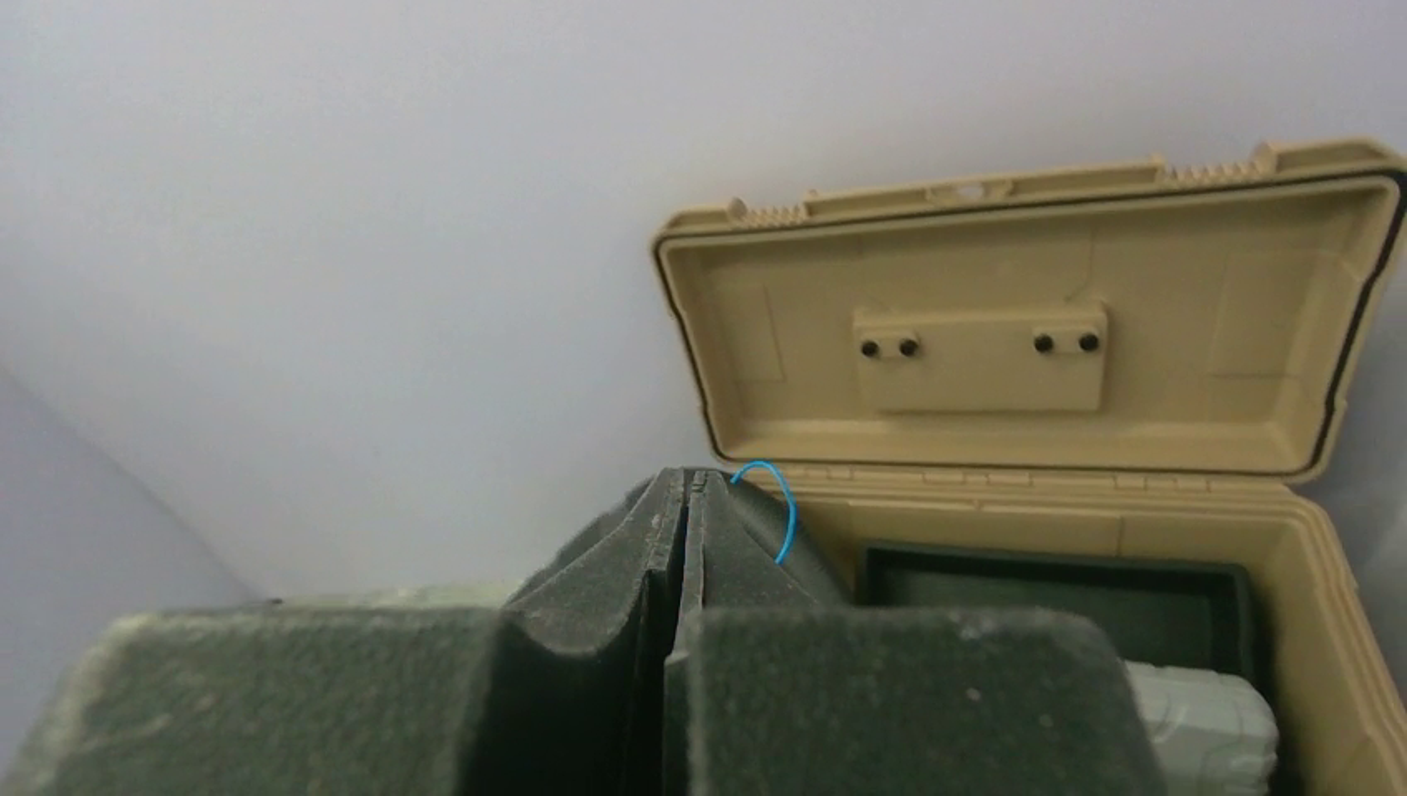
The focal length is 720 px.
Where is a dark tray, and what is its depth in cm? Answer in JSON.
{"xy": [1062, 589], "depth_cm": 57.7}
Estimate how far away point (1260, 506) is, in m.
0.496
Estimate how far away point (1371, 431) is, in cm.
52.9
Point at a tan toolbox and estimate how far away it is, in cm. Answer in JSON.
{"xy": [1336, 572], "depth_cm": 44.8}
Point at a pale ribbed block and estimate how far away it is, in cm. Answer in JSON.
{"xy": [1195, 722], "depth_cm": 43.4}
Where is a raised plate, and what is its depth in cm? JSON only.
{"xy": [979, 357], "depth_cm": 52.5}
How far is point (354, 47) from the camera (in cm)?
48.6
